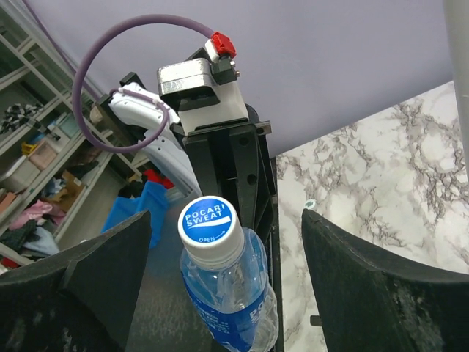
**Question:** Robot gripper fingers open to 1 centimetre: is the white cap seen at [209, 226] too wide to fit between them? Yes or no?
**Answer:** yes

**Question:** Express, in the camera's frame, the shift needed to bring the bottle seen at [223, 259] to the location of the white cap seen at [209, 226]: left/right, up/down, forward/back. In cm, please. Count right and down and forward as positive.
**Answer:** -0.7, -1.7, -0.6

